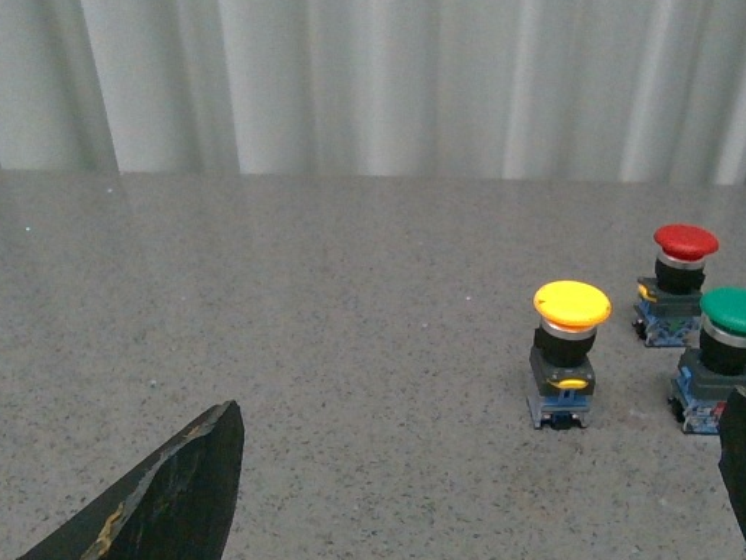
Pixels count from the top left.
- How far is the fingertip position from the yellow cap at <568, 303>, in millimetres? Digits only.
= 200
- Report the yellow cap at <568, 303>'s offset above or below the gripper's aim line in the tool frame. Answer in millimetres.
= 80 down
